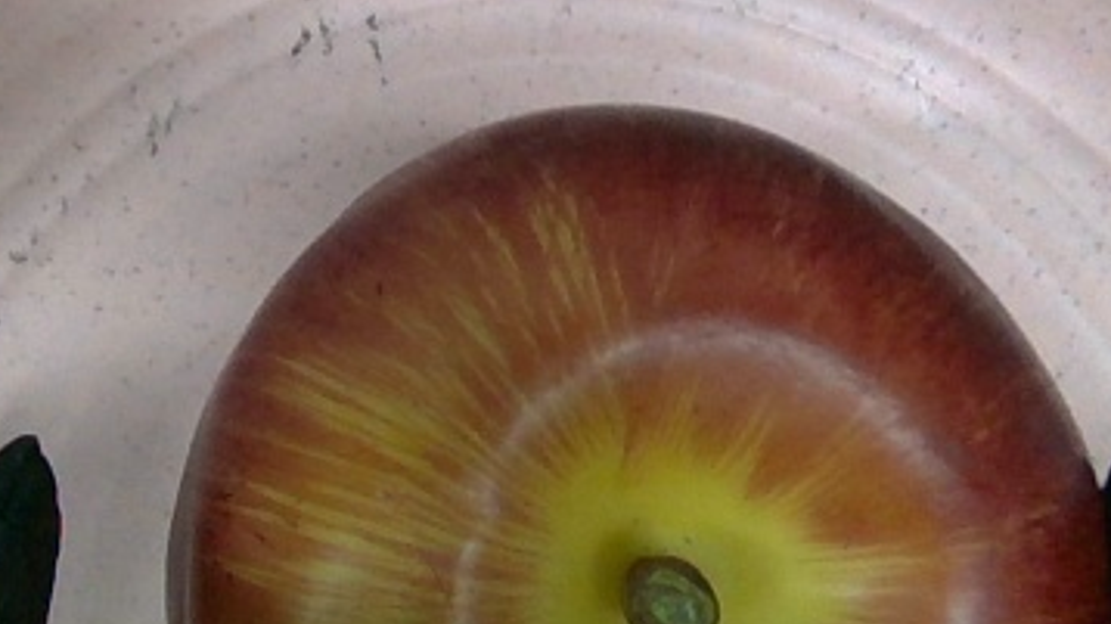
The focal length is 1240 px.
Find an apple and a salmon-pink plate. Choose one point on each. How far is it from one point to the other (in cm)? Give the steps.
Apple: pixel (640, 616), depth: about 8.4 cm
Salmon-pink plate: pixel (32, 212), depth: about 15.3 cm
Difference in the image plane: about 7.1 cm
Depth difference = 15.3 - 8.4 = 6.9 cm
Total distance = sqrt(difference in the image plane^2 + depth difference^2) = sqrt(7.1^2 + 6.9^2) = 9.9 cm
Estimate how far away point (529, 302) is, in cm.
8.8
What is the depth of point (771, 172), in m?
0.094
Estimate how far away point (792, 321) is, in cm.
8.8
